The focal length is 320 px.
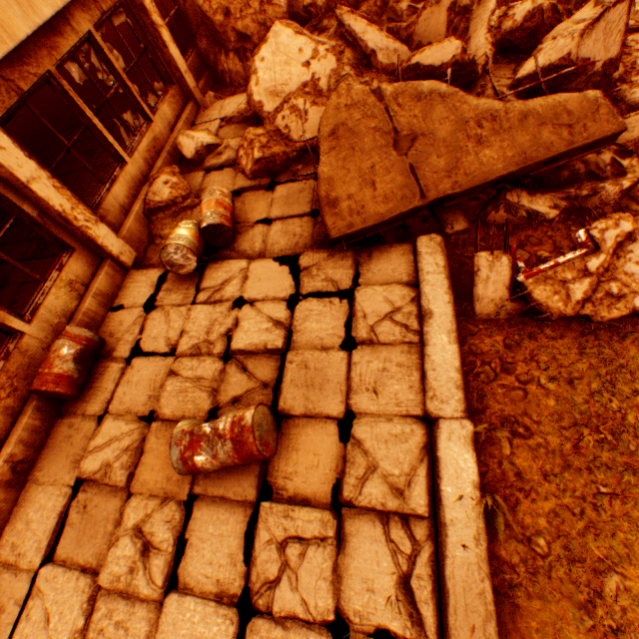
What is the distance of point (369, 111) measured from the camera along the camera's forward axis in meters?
4.34

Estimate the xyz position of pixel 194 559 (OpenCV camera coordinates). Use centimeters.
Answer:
(-125, 240, 320)

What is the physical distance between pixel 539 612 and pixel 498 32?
7.29 m

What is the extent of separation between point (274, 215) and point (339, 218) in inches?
73.1

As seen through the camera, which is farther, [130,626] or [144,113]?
[144,113]

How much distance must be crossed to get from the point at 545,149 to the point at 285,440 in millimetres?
4716

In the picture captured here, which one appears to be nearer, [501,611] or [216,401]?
[501,611]

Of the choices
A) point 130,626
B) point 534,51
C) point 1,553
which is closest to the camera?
point 130,626

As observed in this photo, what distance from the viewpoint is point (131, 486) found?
12.2 feet

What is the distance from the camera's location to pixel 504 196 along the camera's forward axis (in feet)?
14.0

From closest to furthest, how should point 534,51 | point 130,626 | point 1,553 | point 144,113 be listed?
point 130,626
point 1,553
point 534,51
point 144,113

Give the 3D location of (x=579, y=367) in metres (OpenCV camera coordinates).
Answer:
(2.67, 0.50, 3.28)

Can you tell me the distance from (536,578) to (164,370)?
4.57 m

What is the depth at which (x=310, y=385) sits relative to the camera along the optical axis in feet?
12.1

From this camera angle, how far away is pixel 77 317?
4.96 metres

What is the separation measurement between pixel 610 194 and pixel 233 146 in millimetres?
6588

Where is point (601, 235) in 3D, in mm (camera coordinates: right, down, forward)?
(2893, -865, 3277)

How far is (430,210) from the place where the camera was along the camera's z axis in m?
4.73

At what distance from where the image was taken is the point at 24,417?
4215 mm

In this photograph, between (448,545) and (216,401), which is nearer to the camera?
(448,545)

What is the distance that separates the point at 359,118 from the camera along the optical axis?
4344 millimetres

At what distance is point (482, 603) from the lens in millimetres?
2430

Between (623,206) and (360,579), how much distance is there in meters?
5.63
